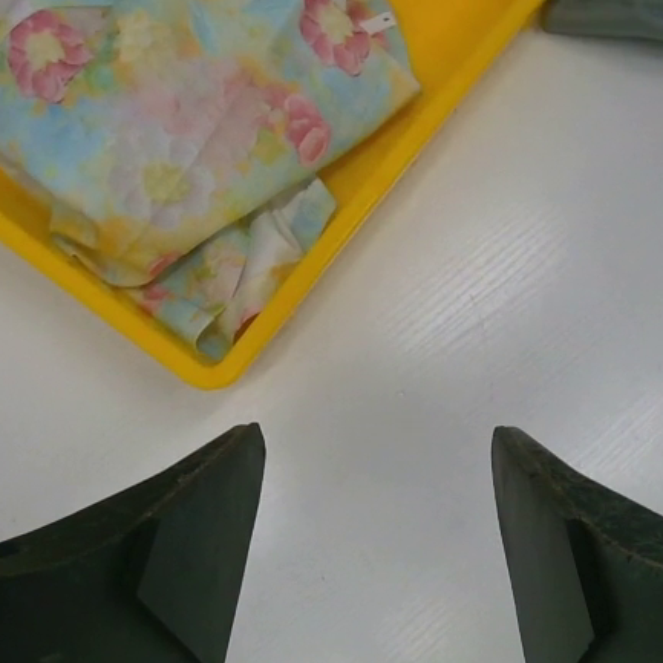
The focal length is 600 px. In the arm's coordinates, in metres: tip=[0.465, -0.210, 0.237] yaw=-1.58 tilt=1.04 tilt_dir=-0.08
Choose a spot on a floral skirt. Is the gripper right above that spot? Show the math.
Floral skirt: pixel (181, 132)
Spot straight below the gripper: (349, 451)
Gap right in the image ≈ -0.087 m
Gap up in the image ≈ 0.157 m
Image right, in the arm's axes = (cos(yaw), sin(yaw)) = (cos(-1.58), sin(-1.58)) = (-0.009, -1.000)
Image up, in the arm's axes = (-sin(yaw), cos(yaw)) = (1.000, -0.009)
Move = gap right * image right + gap up * image up = -0.087 * (-0.009, -1.000) + 0.157 * (1.000, -0.009) = (0.158, 0.086) m
Goal = tip + move = (0.465, -0.210) + (0.158, 0.086) = (0.623, -0.124) m
Length of the move = sqrt(0.158^2 + 0.086^2) = 0.180 m
Lined up (within 0.02 m)? 0.180 >= 0.02, so no
